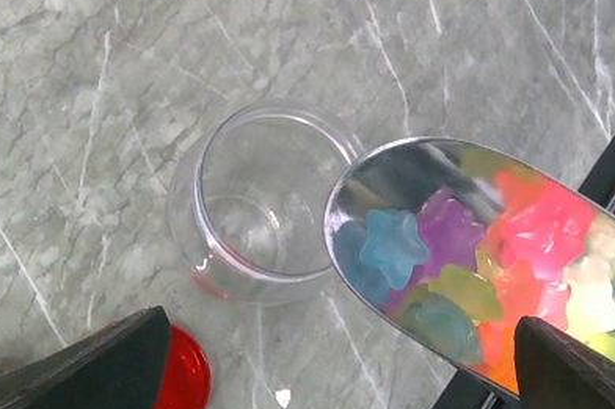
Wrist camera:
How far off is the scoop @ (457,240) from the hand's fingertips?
4.2 cm
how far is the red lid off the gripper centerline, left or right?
8.0 cm to the left
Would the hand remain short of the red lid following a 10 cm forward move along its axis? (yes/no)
No
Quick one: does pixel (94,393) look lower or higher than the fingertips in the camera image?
Lower
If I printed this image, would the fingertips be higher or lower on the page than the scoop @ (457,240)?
Lower
